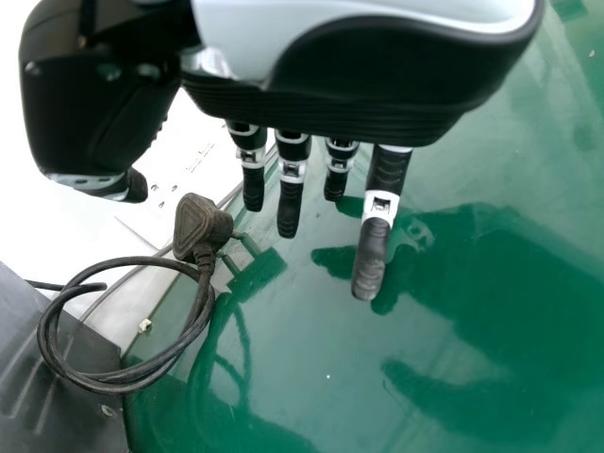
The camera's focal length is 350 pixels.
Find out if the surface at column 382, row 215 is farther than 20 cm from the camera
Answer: No
